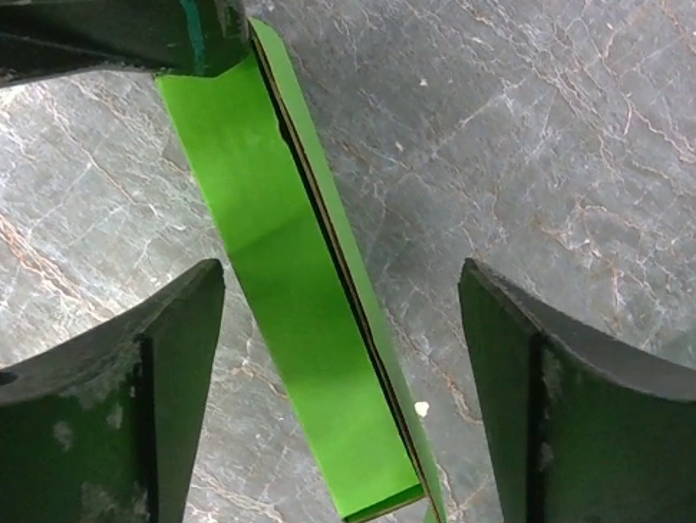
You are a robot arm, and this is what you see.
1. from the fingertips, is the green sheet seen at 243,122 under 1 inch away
No.
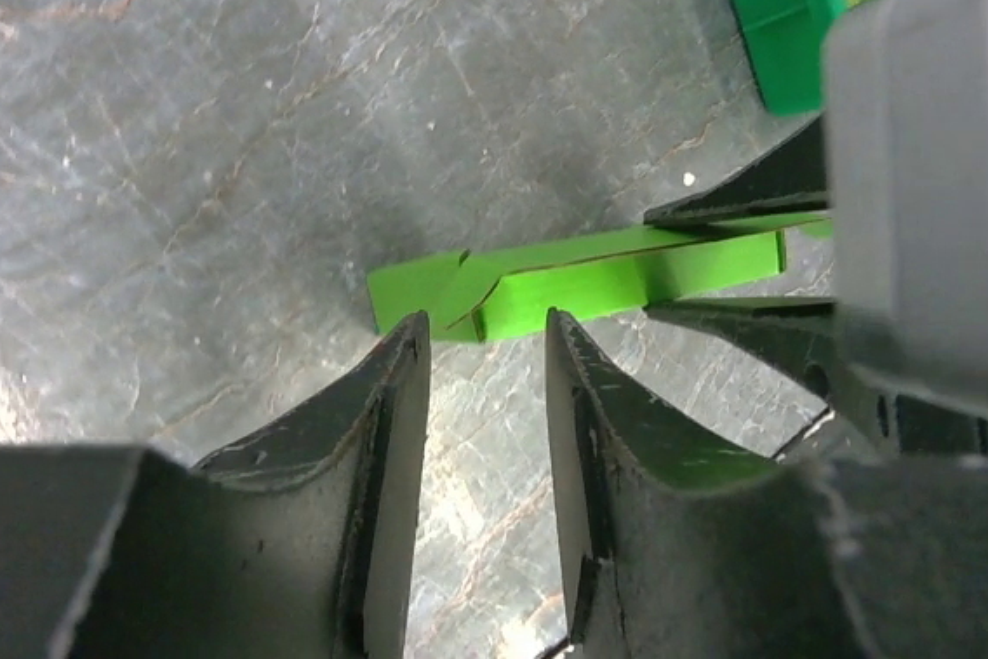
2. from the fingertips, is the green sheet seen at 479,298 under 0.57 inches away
No.
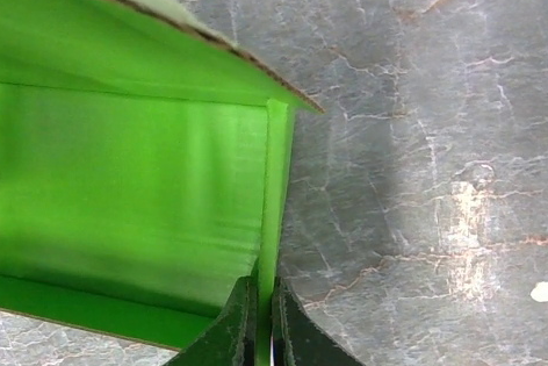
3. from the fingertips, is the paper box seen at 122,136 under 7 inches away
Yes.
